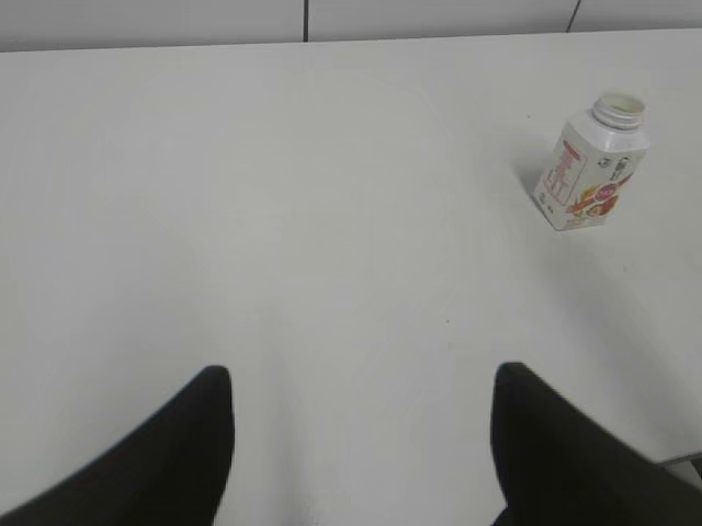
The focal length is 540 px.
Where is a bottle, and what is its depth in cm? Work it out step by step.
Position in the image: (592, 164)
Endpoints: (560, 230), (626, 95)
Size in the image = √((626 - 560)² + (230 - 95)²) = 150 px
Actual size ≈ 11.7 cm
Distance from the camera = focal length × actual size / size in the image = 540 × 11.7 / 150 = 42.1 cm
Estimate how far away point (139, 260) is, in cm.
43.0
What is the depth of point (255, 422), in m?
0.345
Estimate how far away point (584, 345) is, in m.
0.392
